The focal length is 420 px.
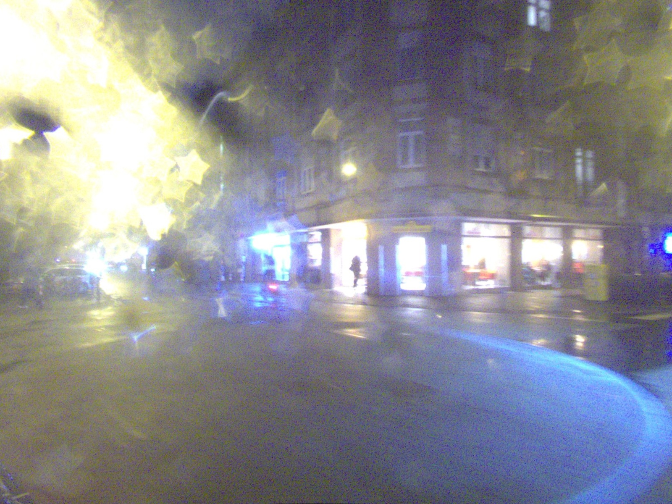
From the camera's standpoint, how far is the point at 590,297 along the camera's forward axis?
1476 cm

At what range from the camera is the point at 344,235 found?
20.9 m

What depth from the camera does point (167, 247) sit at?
60347 millimetres

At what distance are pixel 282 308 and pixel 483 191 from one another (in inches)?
390

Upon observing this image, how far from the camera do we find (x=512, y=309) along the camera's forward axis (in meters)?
13.1

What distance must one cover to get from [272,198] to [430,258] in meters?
13.7

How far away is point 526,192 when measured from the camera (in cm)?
1904

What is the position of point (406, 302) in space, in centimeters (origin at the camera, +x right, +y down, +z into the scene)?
(254, 176, 1531)

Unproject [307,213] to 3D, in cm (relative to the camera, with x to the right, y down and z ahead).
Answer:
(-158, -206, 2299)

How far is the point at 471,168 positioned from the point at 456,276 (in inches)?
174

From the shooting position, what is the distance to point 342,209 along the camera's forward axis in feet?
65.4

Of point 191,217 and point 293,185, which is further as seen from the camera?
point 191,217

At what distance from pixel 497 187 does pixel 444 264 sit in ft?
15.1

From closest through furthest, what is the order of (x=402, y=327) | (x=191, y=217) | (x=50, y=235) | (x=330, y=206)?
(x=402, y=327), (x=330, y=206), (x=191, y=217), (x=50, y=235)

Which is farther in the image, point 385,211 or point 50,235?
point 50,235

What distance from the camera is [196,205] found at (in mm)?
45245

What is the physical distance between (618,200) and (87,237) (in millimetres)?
28788

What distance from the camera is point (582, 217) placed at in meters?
21.5

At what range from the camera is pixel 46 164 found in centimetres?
1591

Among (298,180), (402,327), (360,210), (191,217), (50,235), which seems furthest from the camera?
(50,235)

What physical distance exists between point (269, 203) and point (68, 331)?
60.5 feet

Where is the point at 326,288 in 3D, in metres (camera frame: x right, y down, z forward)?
(-0.49, 1.77, 21.03)

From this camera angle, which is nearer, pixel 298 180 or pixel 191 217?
pixel 298 180
